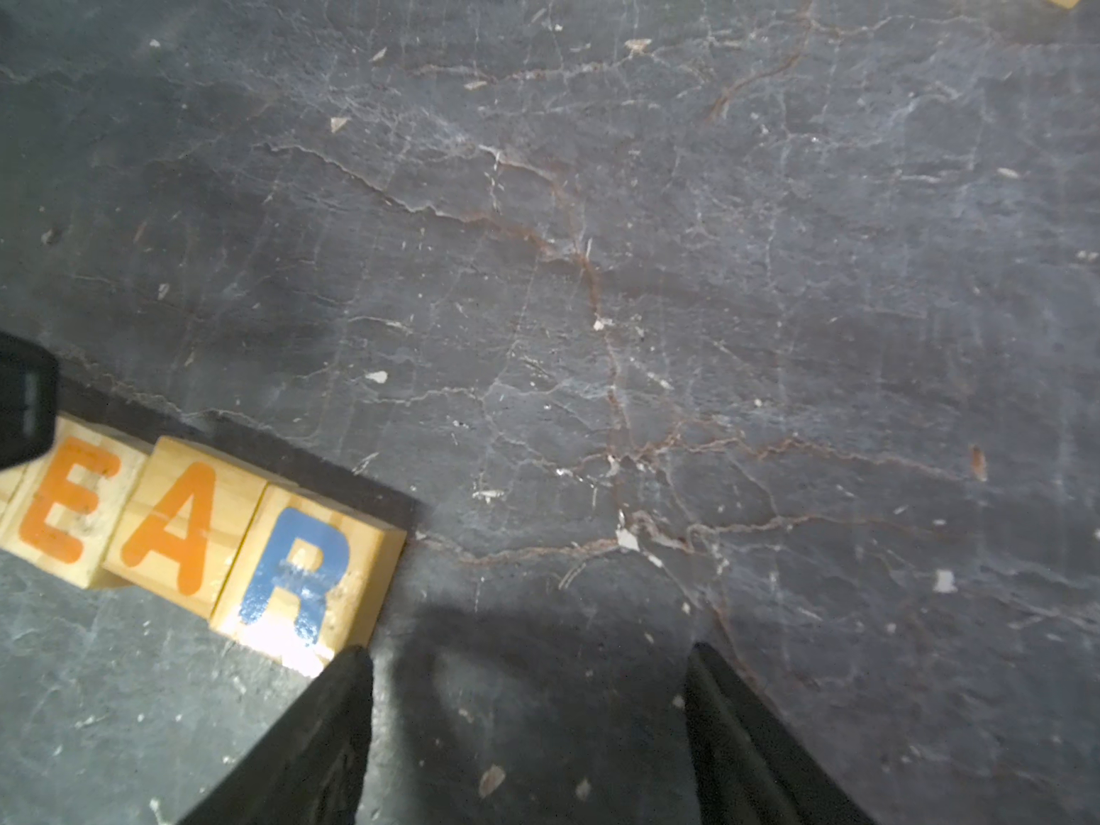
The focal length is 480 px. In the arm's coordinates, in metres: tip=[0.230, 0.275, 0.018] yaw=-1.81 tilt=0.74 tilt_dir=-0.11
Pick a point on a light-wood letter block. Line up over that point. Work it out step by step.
Light-wood letter block: at (197, 494)
Going straight down, the gripper lands at: (537, 674)
Gap right in the picture ~ -0.074 m
Gap up in the picture ~ 0.034 m
Picture right, in the arm's axes = (cos(yaw), sin(yaw)) = (cos(-1.81), sin(-1.81)) = (-0.237, -0.972)
Picture up, in the arm's axes = (-sin(yaw), cos(yaw)) = (0.972, -0.237)
Move = gap right * picture right + gap up * picture up = -0.074 * (-0.237, -0.972) + 0.034 * (0.972, -0.237) = (0.051, 0.064) m
New position = tip + move = (0.230, 0.275) + (0.051, 0.064) = (0.281, 0.339) m
Length of the move = sqrt(0.051**2 + 0.064**2) = 0.082 m
Already lined up (within 0.02 m)? 0.082 >= 0.02, so no
